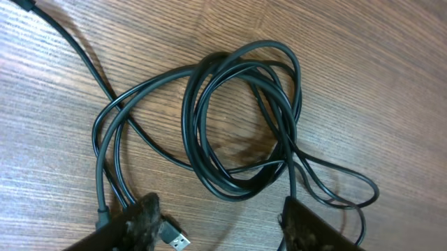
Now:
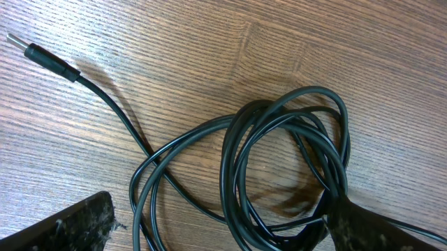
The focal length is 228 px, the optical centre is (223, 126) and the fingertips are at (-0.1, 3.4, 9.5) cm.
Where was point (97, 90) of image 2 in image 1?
[56, 25]
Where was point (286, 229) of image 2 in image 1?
[242, 171]
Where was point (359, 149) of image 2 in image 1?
[309, 106]
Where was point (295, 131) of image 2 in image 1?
[253, 83]
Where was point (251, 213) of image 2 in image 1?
[211, 155]
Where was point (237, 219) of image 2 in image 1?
[198, 156]
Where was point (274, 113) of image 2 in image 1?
[233, 62]
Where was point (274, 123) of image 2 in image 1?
[233, 71]
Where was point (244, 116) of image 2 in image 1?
[204, 63]
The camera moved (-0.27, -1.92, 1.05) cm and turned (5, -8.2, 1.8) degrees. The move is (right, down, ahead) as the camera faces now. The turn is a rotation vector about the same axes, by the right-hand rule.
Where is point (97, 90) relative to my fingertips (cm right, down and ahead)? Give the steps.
In image 1: (56, 25)
Lens distortion: small
Without the rotation = (56, 25) rotated by (-5, 8.2, -1.8) degrees = (103, 60)
Disparity in y = 60 − 90 = -30 px
Pixels from centre = 60 − 126 = -66 px
Depth = (focal length × move down − pixels from centre × move ahead) / disparity = (228 × (-1.92) − (-66) × 1.05) / (-30) = (-437.76 − (-69.3)) / (-30) = -368.46 / (-30) = 12.3 cm
Right of the camera = (x − centre x) × depth / focal length = (97 − 223) × 12.3 / 228 = -6.8 cm
Down from the camera = (y − centre y) × depth / focal length = (90 − 126) × 12.3 / 228 = -1.9 cm
From the fingertips = (right, down, depth) − fingertips = (-6.8, -1.9, 12.3) − (-0.1, 3.4, 9.5) = (-6.7, -5.3, 2.8) cm
Is that point where the fingertips would close? no
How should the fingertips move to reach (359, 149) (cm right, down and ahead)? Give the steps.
In image 1: (309, 106)
Lens distortion: small
Without the rotation = (309, 106) rotated by (-5, 8.2, -1.8) degrees = (348, 122)
Disparity in y = 122 − 149 = -27 px
Pixels from centre = 122 − 126 = -4 px
Depth = (focal length × move down − pixels from centre × move ahead) / disparity = (228 × (-1.92) − (-4) × 1.05) / (-27) = (-437.76 − (-4.2)) / (-27) = -433.56 / (-27) = 16.1 cm
Right of the camera = (x − centre x) × depth / focal length = (359 − 223) × 16.1 / 228 = 9.6 cm
Down from the camera = (y − centre y) × depth / focal length = (149 − 126) × 16.1 / 228 = 1.6 cm
From the fingertips = (right, down, depth) − fingertips = (9.6, 1.6, 16.1) − (-0.1, 3.4, 9.5) = (9.7, -1.8, 6.6) cm
Is that point where the fingertips would close? no
